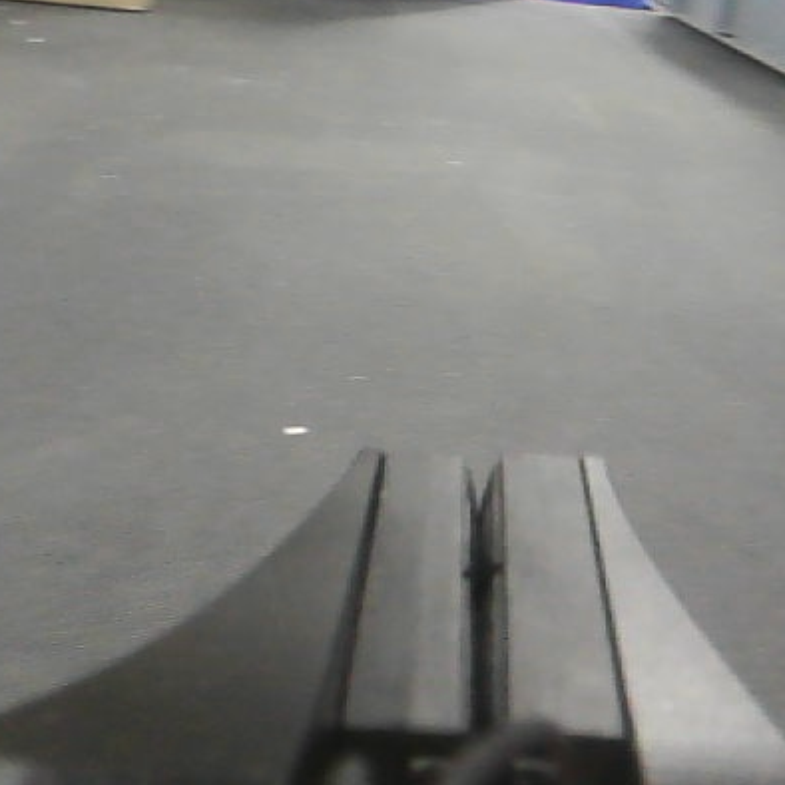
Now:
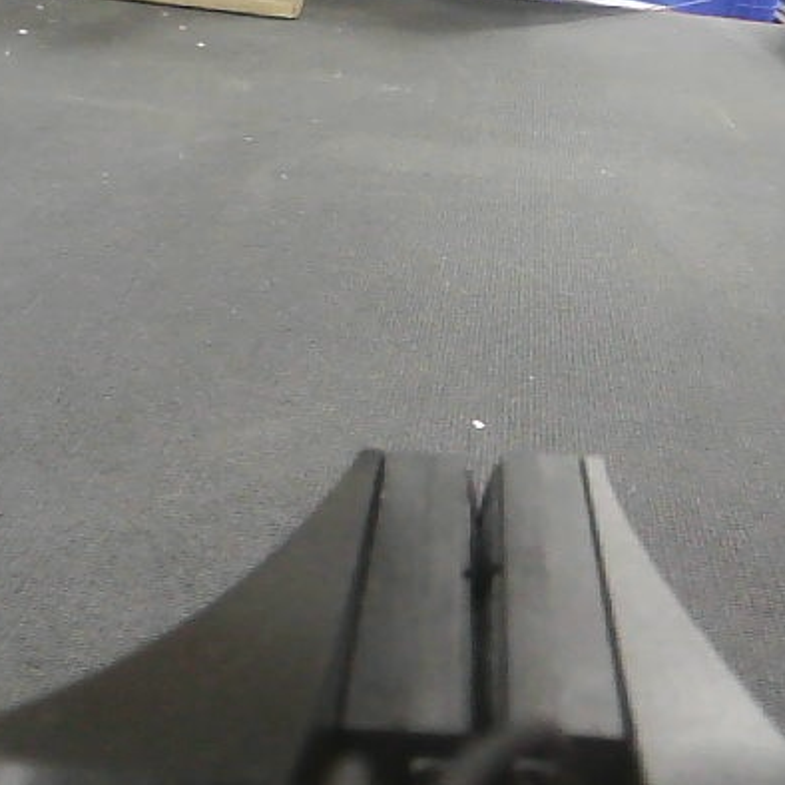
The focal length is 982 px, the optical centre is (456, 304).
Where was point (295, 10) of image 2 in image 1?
[145, 3]
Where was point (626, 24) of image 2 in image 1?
[493, 13]
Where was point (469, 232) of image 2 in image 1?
[308, 228]
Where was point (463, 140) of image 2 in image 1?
[312, 133]
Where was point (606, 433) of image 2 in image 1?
[428, 432]
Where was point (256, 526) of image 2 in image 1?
[33, 558]
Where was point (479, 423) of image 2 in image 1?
[296, 429]
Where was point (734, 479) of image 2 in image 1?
hidden
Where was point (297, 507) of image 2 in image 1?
[84, 532]
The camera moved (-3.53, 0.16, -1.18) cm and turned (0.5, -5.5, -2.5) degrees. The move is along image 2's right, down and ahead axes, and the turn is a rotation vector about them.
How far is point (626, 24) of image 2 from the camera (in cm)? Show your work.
Same point in image 1: (493, 13)
Lens distortion: small
Corrected for the turn = (493, 13) rotated by (-0.5, 5.5, 2.5) degrees = (600, 24)
Parallax in x = 600 − 626 = -26 px
Pixels from centre = 600 − 456 = 144 px
Depth = (focal length × move right − pixels from centre × move ahead) / parallax = (982 × (-3.53) − 144 × (-1.18)) / (-26) = (-3466.46 − (-169.92)) / (-26) = -3296.54 / (-26) = 126.8 cm
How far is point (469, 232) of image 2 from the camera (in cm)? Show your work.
Same point in image 1: (308, 228)
Lens distortion: small
Corrected for the turn = (308, 228) rotated by (-0.5, 5.5, 2.5) degrees = (407, 233)
Parallax in x = 407 − 469 = -62 px
Pixels from centre = 407 − 456 = -49 px
Depth = (focal length × move right − pixels from centre × move ahead) / parallax = (982 × (-3.53) − (-49) × (-1.18)) / (-62) = (-3466.46 − 57.82) / (-62) = -3524.28 / (-62) = 56.8 cm
